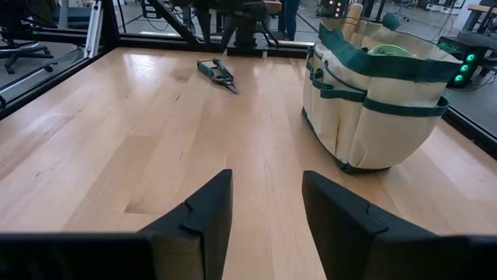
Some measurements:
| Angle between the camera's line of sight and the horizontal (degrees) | 35° |
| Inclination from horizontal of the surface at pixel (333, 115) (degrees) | 83° |
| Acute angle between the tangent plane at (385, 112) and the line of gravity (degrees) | 0° |
